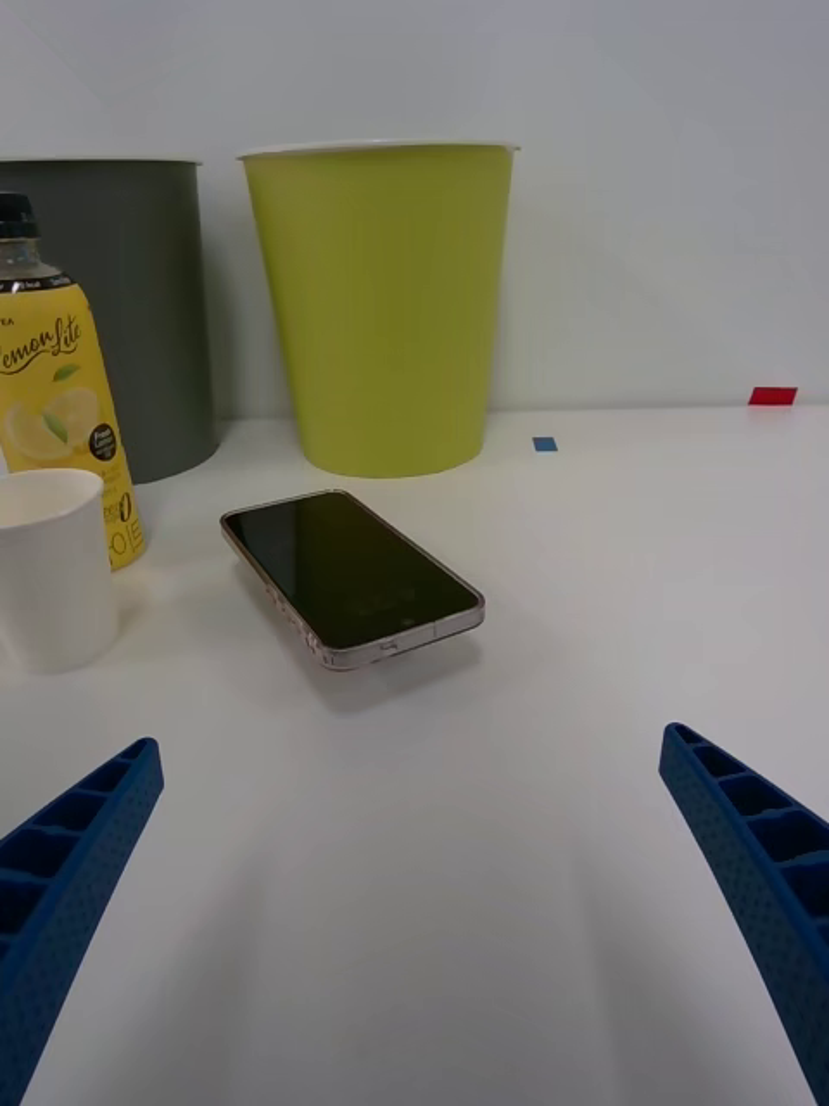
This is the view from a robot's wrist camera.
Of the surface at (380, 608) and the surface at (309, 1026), the surface at (309, 1026) is lower.
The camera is 7.9 in above the tabletop.
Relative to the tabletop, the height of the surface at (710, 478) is 0.0 in.
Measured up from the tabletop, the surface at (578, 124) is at 9.8 in.
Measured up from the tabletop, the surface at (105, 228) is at 7.3 in.
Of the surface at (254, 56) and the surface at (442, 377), the surface at (254, 56) is higher.
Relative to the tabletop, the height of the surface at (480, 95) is 10.7 in.
